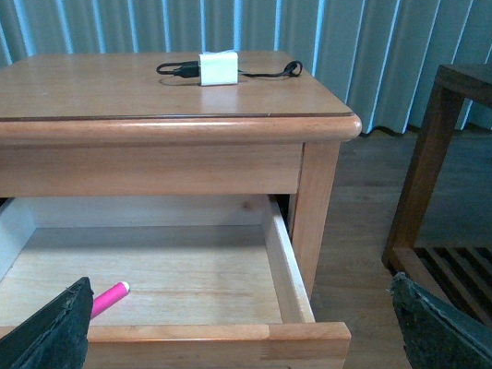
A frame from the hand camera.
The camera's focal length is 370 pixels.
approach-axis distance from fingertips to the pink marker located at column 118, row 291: 0.25 m.
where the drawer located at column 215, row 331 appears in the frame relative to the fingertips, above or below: Below.
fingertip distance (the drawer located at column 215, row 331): 0.16 m.
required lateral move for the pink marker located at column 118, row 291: Left.
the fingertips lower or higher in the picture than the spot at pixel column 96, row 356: Higher.
